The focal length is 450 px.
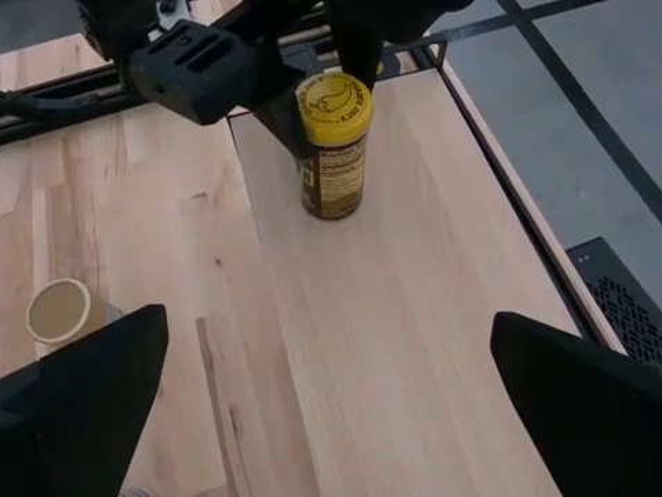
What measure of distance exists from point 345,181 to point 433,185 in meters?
0.093

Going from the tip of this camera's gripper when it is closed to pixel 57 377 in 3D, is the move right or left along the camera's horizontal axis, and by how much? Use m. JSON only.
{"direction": "left", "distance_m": 0.042}

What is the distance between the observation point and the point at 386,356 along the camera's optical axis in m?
0.310

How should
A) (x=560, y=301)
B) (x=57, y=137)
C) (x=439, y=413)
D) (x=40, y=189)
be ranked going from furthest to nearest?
(x=57, y=137) > (x=40, y=189) > (x=560, y=301) > (x=439, y=413)

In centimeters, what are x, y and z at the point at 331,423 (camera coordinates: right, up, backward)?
(0.0, -11.4, -29.1)

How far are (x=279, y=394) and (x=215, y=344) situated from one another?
0.085 metres

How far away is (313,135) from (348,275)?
4.50 inches

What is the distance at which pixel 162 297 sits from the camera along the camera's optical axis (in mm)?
484

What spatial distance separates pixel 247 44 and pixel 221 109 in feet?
0.096

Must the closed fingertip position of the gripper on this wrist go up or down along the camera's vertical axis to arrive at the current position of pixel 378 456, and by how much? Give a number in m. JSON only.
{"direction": "down", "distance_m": 0.111}

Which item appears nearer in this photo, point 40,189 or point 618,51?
point 40,189

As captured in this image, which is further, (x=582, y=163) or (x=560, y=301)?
(x=582, y=163)

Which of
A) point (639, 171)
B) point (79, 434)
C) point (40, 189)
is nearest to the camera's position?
point (79, 434)

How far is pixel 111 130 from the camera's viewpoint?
58.7cm

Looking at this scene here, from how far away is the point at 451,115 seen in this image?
401 millimetres

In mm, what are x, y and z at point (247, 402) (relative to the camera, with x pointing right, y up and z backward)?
(-83, -153, -436)

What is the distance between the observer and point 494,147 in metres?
0.565

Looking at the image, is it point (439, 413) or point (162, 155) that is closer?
point (439, 413)

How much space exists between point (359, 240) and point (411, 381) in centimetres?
11.0

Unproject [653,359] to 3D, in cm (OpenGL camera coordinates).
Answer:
(49.3, -17.1, -72.9)

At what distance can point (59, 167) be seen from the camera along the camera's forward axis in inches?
22.15

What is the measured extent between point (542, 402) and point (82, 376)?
0.086 meters

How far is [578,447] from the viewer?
0.274 feet

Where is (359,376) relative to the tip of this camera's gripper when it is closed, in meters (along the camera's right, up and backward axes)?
(0.018, -0.066, -0.195)

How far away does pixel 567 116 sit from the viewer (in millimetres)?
1666

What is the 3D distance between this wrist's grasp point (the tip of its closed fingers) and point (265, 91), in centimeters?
13.8

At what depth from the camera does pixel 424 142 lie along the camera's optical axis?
0.388m
